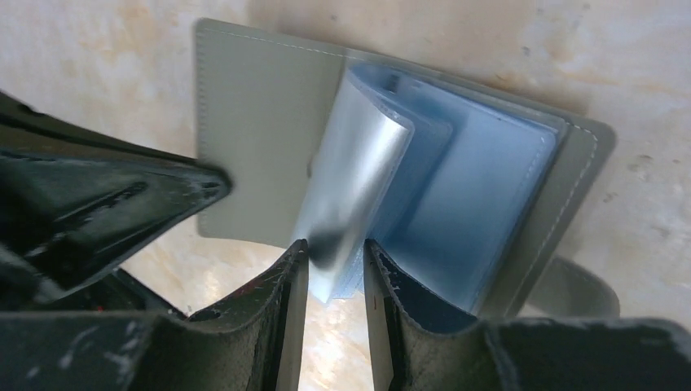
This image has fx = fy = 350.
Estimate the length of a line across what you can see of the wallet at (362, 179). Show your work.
Real size: about 15.2 cm
Edge pixels: (198, 144), (567, 224)
Size in the image = sqrt((567 - 198)^2 + (224 - 144)^2) = 378 px
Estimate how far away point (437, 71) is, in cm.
13.2
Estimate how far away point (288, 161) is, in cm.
16.1
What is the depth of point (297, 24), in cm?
16.0
